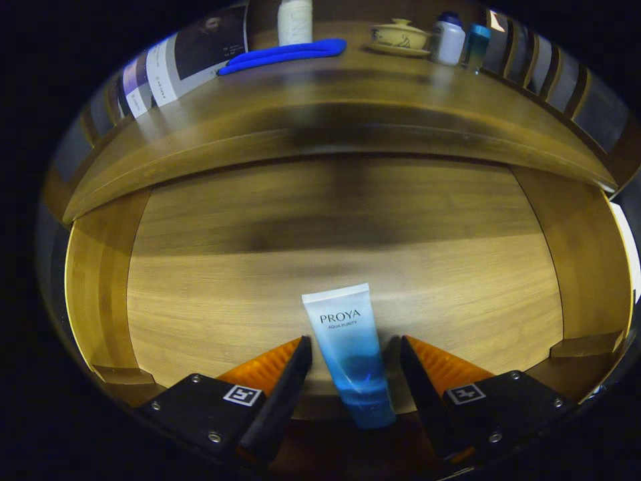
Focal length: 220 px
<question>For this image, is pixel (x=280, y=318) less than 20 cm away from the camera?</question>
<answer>yes</answer>
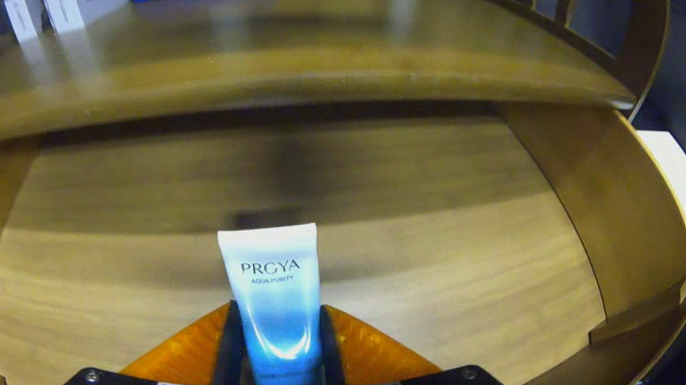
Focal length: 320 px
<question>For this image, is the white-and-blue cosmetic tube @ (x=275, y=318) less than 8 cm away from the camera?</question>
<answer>no</answer>
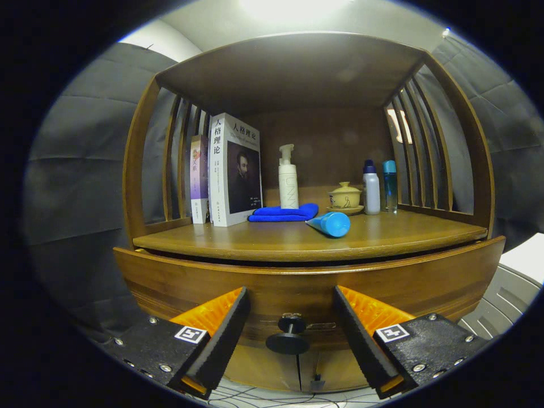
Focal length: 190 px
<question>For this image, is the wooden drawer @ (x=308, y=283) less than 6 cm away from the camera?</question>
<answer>no</answer>
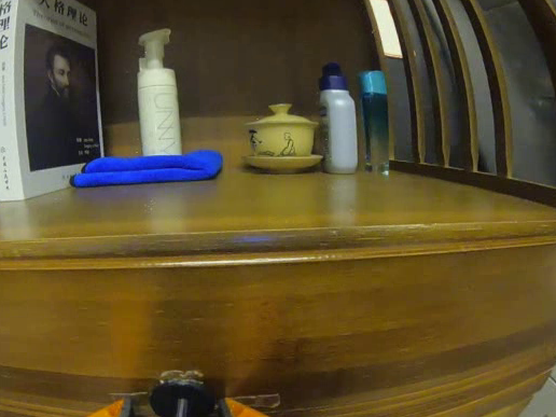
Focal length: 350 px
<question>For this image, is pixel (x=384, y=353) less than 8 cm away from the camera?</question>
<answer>no</answer>
